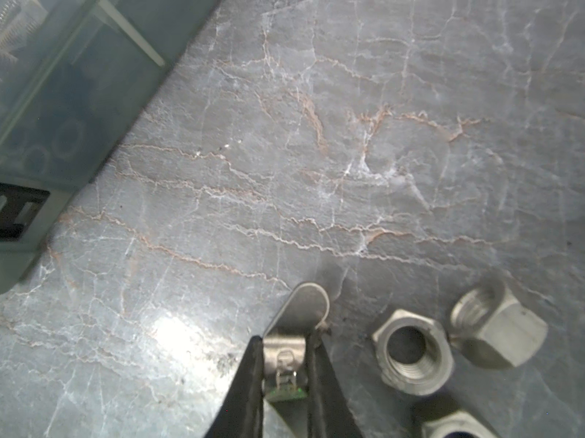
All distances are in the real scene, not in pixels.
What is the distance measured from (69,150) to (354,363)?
0.157 m

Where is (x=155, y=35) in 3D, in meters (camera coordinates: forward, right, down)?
(0.115, -0.067, -0.084)

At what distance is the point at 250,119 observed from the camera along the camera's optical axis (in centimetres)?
12.2

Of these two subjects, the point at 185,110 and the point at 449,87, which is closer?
the point at 449,87

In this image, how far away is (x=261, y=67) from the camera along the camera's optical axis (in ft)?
0.412

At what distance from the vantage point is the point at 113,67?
108 millimetres

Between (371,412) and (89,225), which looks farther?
(89,225)

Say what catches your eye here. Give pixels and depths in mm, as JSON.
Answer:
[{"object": "table", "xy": [342, 152], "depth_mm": 112}, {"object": "tabletop", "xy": [304, 152], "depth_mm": 115}, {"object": "silver nut", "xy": [382, 355], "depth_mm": 95}]

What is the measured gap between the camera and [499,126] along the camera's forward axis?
4.06 inches

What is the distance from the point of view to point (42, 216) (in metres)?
0.122

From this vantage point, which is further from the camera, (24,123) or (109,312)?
(109,312)

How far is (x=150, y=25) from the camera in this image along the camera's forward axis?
0.111 metres

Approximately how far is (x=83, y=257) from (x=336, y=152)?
14.2cm

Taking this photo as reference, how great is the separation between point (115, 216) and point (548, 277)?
0.192 m

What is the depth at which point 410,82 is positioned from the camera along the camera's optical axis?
0.112 m

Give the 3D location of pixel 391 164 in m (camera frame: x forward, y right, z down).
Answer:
(0.108, 0.042, -0.022)

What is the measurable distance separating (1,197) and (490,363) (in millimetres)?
197

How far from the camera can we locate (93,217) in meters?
0.130
